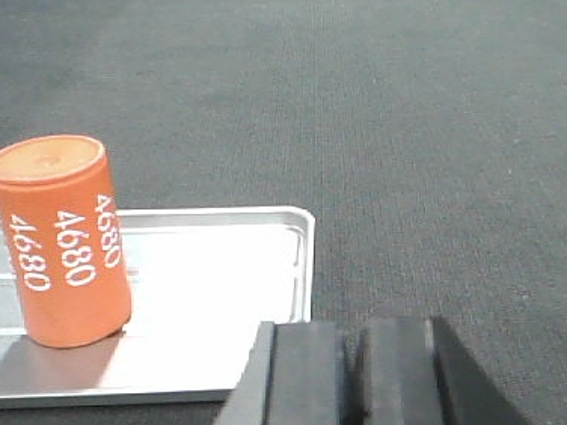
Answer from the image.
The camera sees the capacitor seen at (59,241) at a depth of 30 centimeters.
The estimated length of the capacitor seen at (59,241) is 9 centimeters.
